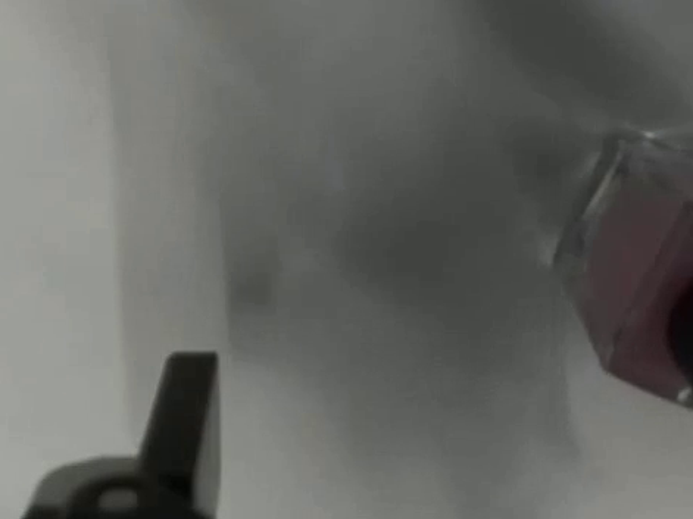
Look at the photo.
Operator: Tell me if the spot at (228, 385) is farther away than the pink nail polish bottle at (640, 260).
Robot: Yes.
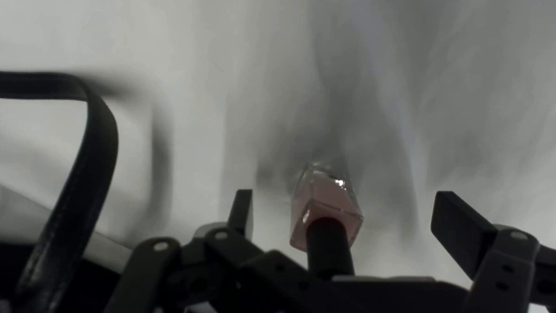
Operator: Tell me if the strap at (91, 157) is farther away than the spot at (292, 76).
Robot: No.
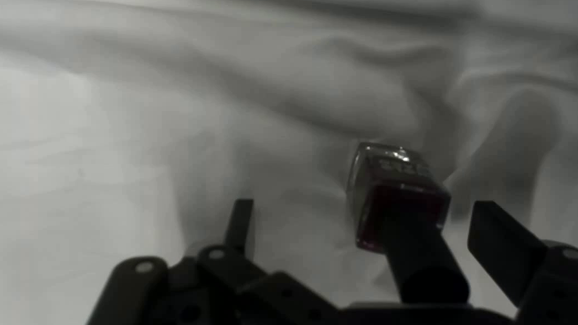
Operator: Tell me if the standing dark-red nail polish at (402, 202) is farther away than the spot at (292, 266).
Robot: No.
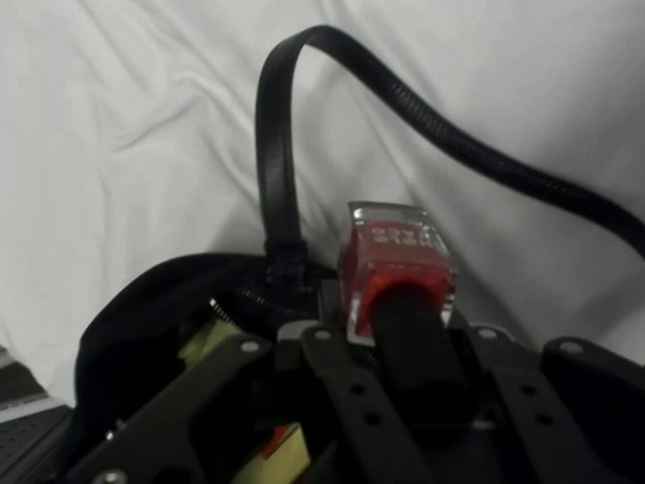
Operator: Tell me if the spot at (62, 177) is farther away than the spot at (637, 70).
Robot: Yes.
